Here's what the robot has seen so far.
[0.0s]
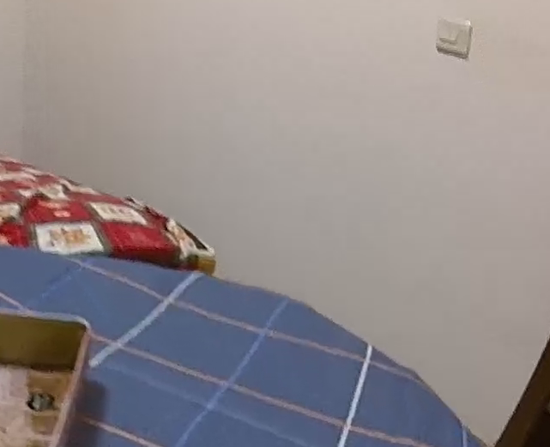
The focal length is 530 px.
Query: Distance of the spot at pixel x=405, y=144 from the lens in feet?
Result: ~5 ft
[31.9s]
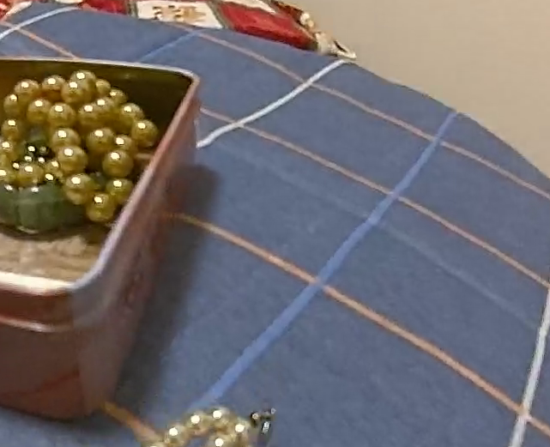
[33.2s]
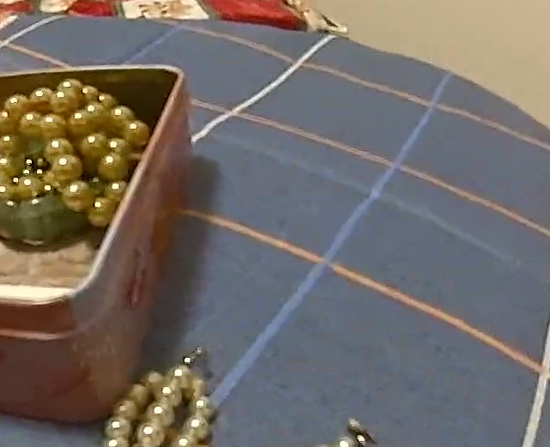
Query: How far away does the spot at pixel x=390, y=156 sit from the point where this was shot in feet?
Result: ~1 ft
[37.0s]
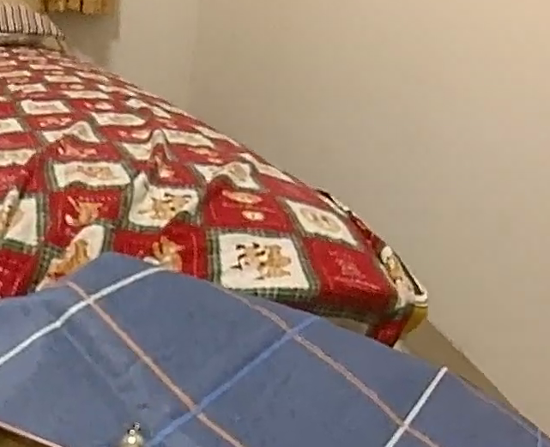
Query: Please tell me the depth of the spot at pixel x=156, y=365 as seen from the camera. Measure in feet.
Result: ~1 ft
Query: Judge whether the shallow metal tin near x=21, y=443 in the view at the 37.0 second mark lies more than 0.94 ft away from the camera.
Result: Nope
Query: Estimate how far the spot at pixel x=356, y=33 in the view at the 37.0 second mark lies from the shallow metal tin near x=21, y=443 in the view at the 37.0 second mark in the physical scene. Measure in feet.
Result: ~5 ft
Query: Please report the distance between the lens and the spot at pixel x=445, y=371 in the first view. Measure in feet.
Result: ~4 ft
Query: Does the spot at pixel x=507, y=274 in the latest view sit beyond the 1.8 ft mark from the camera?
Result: Yep
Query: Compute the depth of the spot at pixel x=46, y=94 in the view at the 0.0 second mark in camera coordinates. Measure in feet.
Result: ~7 ft
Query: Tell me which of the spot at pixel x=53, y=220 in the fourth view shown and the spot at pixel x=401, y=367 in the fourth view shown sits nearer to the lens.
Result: The spot at pixel x=401, y=367 in the fourth view shown
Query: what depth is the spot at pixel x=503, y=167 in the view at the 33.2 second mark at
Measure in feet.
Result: ~1 ft
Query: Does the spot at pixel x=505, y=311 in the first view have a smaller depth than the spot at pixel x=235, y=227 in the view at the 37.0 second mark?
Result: Nope
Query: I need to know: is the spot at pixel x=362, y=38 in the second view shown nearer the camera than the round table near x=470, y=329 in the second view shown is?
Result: Nope
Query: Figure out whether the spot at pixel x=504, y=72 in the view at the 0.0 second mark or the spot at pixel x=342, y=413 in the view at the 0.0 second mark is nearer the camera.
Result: The spot at pixel x=342, y=413 in the view at the 0.0 second mark
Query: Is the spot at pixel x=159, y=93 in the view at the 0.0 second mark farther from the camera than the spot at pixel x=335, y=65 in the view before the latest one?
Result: Yep
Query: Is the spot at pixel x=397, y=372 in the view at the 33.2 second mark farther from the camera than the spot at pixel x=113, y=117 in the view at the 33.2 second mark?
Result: Nope
